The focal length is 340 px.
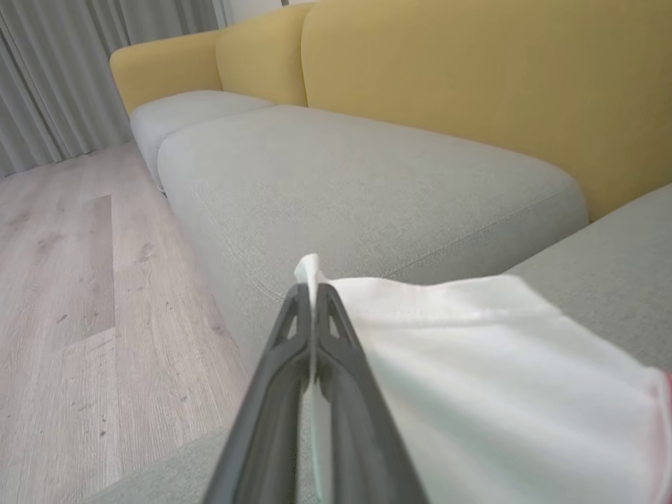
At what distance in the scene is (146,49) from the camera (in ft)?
6.568

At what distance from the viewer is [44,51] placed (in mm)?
2334

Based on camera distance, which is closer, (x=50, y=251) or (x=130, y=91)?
(x=50, y=251)

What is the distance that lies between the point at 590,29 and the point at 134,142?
3166 millimetres

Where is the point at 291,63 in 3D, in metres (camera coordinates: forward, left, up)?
(1.341, 0.173, 0.730)

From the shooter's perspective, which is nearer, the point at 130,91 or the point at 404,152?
the point at 404,152

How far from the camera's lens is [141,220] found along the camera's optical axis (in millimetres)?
1424

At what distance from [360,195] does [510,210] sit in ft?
0.675

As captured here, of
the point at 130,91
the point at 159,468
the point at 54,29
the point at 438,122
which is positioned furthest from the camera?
the point at 54,29

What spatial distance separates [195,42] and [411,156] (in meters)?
2.121

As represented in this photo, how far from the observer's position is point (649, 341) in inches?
8.90

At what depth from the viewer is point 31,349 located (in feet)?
2.653

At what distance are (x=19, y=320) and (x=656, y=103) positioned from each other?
1.501 meters

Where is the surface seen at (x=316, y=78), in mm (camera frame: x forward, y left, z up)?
(1232, 72, 615)

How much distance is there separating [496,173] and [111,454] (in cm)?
81.2

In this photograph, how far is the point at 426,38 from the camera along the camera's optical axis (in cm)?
78.1

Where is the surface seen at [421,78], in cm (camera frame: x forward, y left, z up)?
(82.7, -19.8, 40.5)

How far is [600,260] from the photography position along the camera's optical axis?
1.053 ft

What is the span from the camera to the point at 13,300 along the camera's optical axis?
1.004 meters

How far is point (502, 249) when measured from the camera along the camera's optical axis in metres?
0.467

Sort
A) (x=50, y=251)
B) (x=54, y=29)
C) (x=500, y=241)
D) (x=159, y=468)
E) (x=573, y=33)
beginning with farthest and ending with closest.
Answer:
(x=54, y=29)
(x=50, y=251)
(x=573, y=33)
(x=500, y=241)
(x=159, y=468)

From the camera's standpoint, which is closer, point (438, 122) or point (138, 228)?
point (438, 122)

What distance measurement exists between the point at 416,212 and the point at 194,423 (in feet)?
1.788
